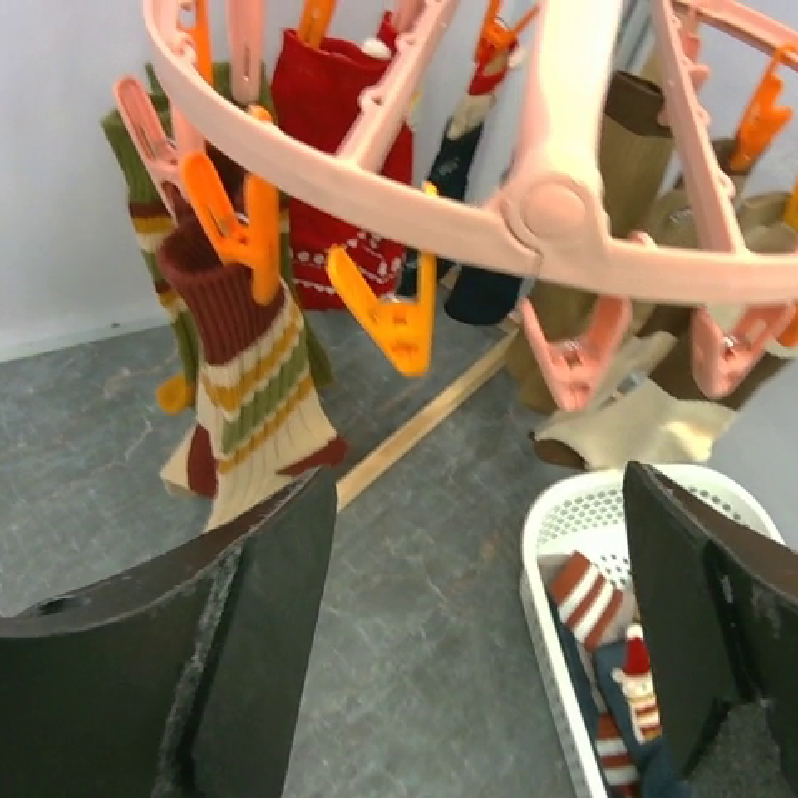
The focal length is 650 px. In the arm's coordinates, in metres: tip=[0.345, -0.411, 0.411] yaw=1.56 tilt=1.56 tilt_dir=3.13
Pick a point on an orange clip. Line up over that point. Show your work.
Orange clip: at (250, 241)
Spot straight below the gripper: (323, 777)
Error right in the image ~ -0.075 m
Error up in the image ~ 0.111 m
Image right, in the arm's axes = (cos(yaw), sin(yaw)) = (cos(1.56), sin(1.56)) = (0.011, 1.000)
Image up, in the arm's axes = (-sin(yaw), cos(yaw)) = (-1.000, 0.011)
Move = error right * image right + error up * image up = -0.075 * (0.011, 1.000) + 0.111 * (-1.000, 0.011) = (-0.112, -0.074) m
New position = tip + move = (0.345, -0.411) + (-0.112, -0.074) = (0.233, -0.485) m
Length of the move = sqrt((-0.112)**2 + (-0.074)**2) = 0.134 m
Lined up before moving (within 0.02 m)? 0.134 >= 0.02, so no
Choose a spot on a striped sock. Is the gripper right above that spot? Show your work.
Striped sock: at (261, 431)
Spot straight below the gripper: (323, 777)
Error right in the image ~ -0.068 m
Error up in the image ~ 0.114 m
Image right, in the arm's axes = (cos(yaw), sin(yaw)) = (cos(1.56), sin(1.56)) = (0.011, 1.000)
Image up, in the arm's axes = (-sin(yaw), cos(yaw)) = (-1.000, 0.011)
Move = error right * image right + error up * image up = -0.068 * (0.011, 1.000) + 0.114 * (-1.000, 0.011) = (-0.115, -0.067) m
New position = tip + move = (0.345, -0.411) + (-0.115, -0.067) = (0.230, -0.478) m
Length of the move = sqrt((-0.115)**2 + (-0.067)**2) = 0.133 m
Lined up (within 0.02 m)? 0.133 >= 0.02, so no
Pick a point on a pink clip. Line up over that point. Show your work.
Pink clip: at (574, 364)
Spot straight below the gripper: (323, 777)
Error right in the image ~ 0.041 m
Error up in the image ~ 0.070 m
Image right, in the arm's axes = (cos(yaw), sin(yaw)) = (cos(1.56), sin(1.56)) = (0.011, 1.000)
Image up, in the arm's axes = (-sin(yaw), cos(yaw)) = (-1.000, 0.011)
Move = error right * image right + error up * image up = 0.041 * (0.011, 1.000) + 0.070 * (-1.000, 0.011) = (-0.070, 0.042) m
New position = tip + move = (0.345, -0.411) + (-0.070, 0.042) = (0.275, -0.369) m
Length of the move = sqrt((-0.070)**2 + 0.042**2) = 0.082 m
Lined up before moving (within 0.02 m)? 0.082 >= 0.02, so no
